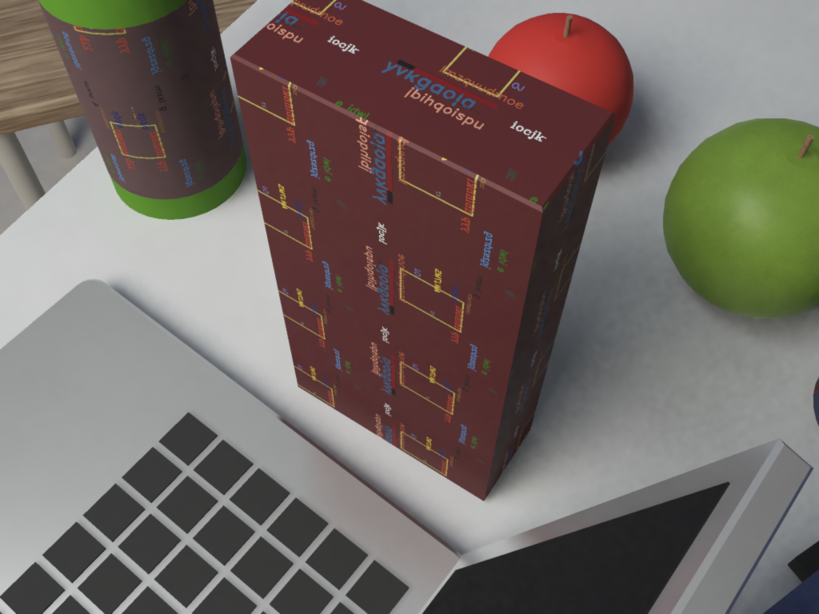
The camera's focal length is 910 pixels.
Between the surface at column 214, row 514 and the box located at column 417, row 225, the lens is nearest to the box located at column 417, row 225.
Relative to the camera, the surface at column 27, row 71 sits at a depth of 967 mm.
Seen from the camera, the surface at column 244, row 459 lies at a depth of 349 mm.
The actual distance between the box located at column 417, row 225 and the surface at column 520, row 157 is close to 37 mm.
